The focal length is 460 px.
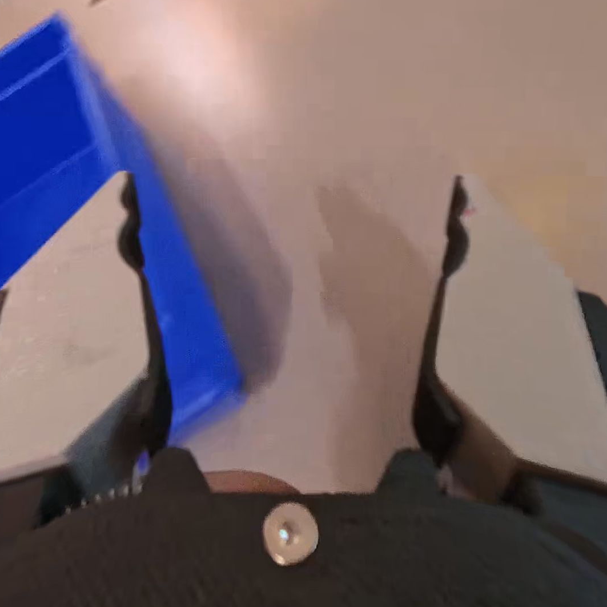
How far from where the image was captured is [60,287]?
0.286 feet

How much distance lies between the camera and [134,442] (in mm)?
75

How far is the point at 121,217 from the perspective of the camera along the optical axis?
104 mm

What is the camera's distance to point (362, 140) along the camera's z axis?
0.296 meters

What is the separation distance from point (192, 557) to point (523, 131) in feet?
0.928

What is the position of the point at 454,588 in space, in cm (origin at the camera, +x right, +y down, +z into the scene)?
(1.5, 2.7, 5.3)

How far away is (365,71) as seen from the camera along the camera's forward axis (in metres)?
0.315

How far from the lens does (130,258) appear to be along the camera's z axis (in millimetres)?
103

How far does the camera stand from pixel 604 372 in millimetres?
76

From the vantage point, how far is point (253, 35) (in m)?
0.369

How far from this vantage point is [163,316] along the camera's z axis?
0.198 m

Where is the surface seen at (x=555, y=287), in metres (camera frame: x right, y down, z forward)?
(0.048, -0.004, 0.090)

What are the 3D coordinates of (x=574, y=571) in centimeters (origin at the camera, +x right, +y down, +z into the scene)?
(2.7, 2.6, 5.4)
